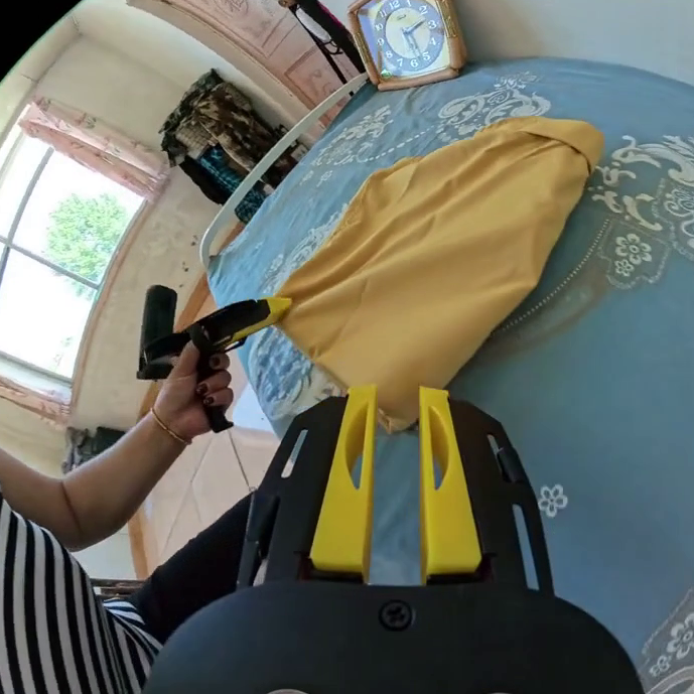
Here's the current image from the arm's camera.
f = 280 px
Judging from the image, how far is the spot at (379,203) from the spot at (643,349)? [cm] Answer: 43.1 centimetres
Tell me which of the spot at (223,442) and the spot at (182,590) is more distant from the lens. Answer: The spot at (223,442)
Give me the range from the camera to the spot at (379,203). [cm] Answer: 45.7 centimetres
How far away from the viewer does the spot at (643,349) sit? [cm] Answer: 15.6 centimetres
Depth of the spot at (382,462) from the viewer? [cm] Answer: 27.6 centimetres
